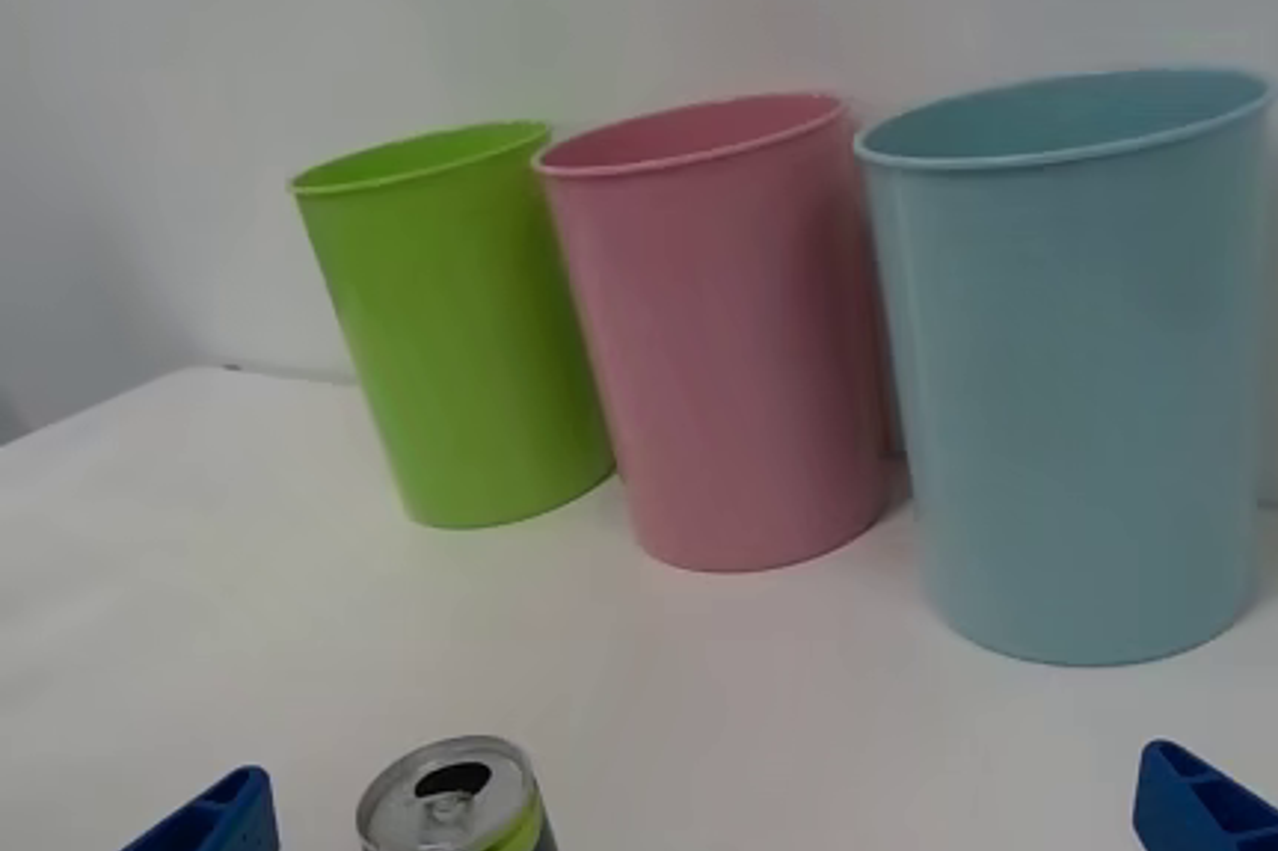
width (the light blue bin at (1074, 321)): 14 centimetres
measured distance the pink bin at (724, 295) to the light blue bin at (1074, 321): 18 centimetres
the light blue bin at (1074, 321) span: 27 centimetres
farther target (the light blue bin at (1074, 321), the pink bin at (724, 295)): The pink bin
